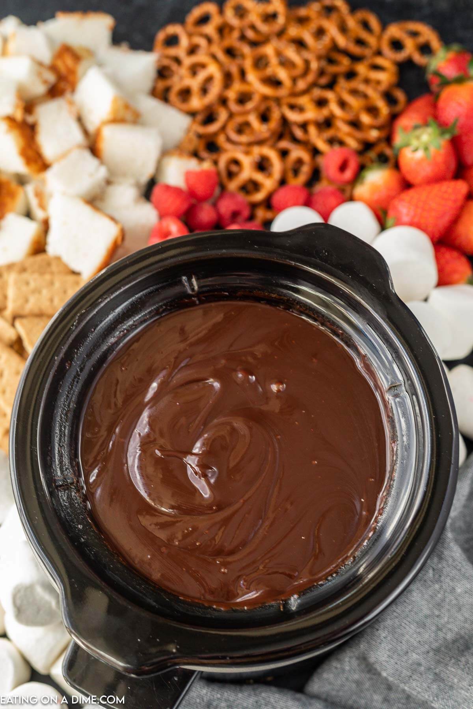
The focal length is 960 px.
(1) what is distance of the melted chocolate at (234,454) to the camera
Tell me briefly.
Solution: Estimated at 14 in.
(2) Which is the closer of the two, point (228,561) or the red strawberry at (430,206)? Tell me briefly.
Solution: Point (228,561) is in front.
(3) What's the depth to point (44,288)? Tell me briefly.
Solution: 17 in or so.
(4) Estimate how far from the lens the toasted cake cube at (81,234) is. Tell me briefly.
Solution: Depth: 18 in.
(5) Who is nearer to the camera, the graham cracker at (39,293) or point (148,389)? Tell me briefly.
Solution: It's point (148,389).
